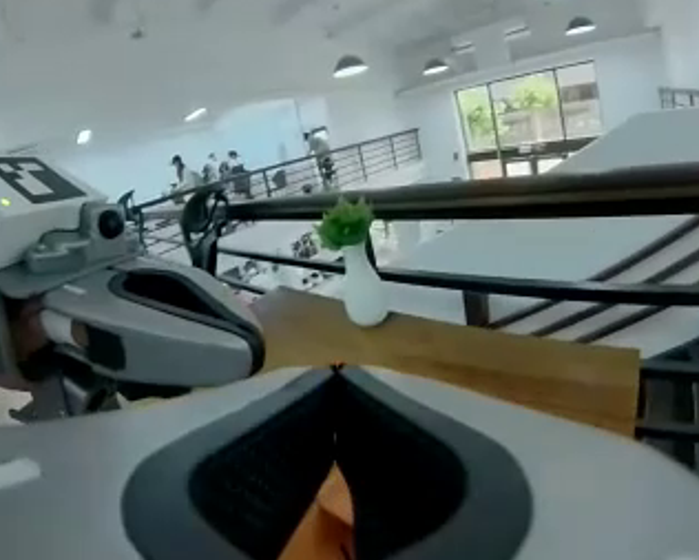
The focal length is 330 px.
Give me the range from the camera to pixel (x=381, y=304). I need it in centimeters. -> Approx. 80.2 centimeters.
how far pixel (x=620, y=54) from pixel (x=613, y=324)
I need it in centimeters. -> Approx. 587.2 centimeters.
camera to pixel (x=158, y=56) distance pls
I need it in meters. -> Approx. 3.765 meters.
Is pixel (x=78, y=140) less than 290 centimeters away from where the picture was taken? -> No.
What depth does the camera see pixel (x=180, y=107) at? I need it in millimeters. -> Approx. 4330 millimeters.
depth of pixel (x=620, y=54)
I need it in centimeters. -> Approx. 420.4 centimeters.
